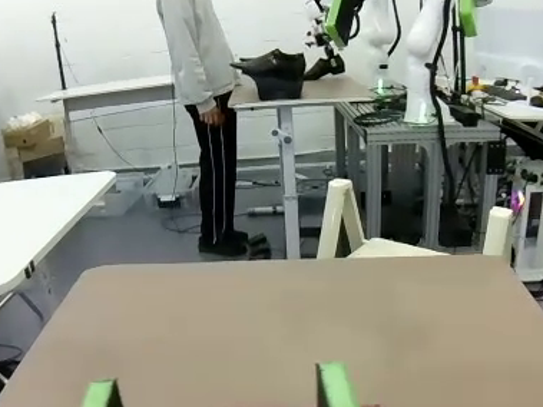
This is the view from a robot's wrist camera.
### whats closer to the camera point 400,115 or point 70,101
point 400,115

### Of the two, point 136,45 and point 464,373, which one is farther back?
point 136,45

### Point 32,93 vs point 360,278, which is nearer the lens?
point 360,278

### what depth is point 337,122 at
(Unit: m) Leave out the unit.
3.21

